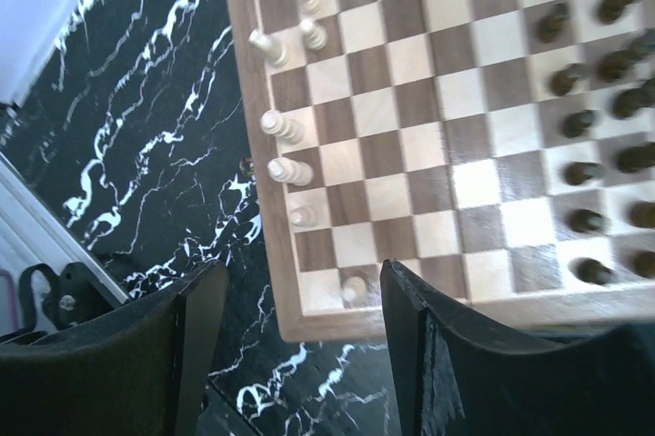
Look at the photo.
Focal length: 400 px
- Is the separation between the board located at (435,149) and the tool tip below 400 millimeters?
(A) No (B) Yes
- B
